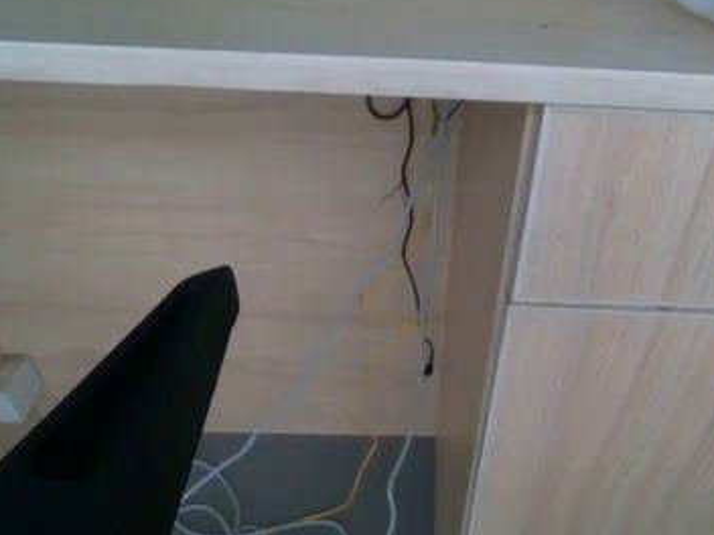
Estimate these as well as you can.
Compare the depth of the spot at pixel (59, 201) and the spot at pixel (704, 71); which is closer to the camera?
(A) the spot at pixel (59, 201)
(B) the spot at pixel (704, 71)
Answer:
(B)
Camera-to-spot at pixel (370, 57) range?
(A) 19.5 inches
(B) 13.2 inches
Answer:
(B)
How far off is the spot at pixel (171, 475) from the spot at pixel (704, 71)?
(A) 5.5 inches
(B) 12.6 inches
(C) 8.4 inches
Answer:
(B)
